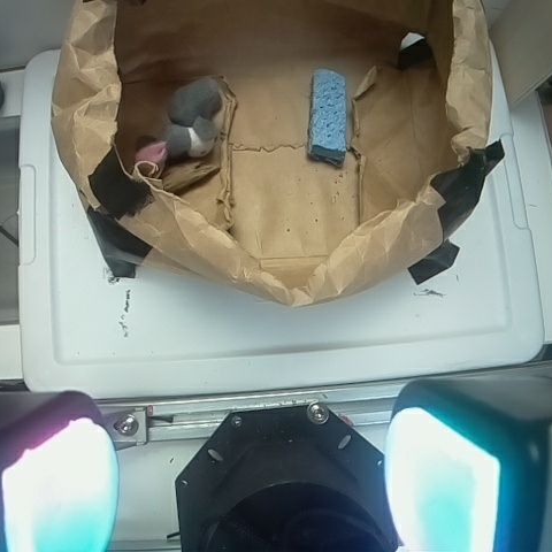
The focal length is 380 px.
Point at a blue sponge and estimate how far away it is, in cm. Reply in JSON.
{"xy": [327, 129], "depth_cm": 27.6}
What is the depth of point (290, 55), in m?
0.294
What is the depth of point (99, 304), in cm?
29.5
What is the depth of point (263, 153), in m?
0.295
